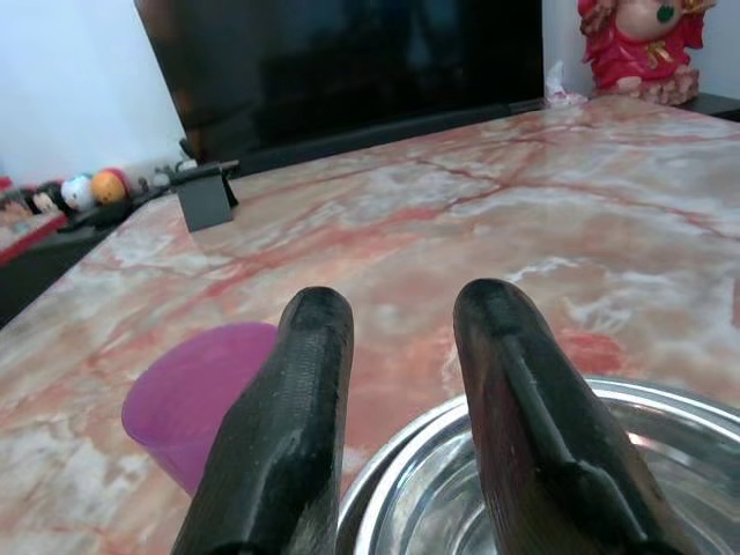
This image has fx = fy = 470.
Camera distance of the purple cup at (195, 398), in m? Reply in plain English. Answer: The depth of the purple cup at (195, 398) is 0.214 m.
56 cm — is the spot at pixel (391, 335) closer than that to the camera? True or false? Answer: True
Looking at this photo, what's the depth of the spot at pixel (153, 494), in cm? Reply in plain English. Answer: The range from the camera to the spot at pixel (153, 494) is 26.5 cm.
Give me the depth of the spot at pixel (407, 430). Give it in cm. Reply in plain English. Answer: The estimated depth of the spot at pixel (407, 430) from the camera is 22.0 cm.
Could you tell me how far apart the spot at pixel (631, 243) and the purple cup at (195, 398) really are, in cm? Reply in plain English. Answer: The real-world distance between the spot at pixel (631, 243) and the purple cup at (195, 398) is approximately 35.1 cm.
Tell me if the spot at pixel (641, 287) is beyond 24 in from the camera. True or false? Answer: False
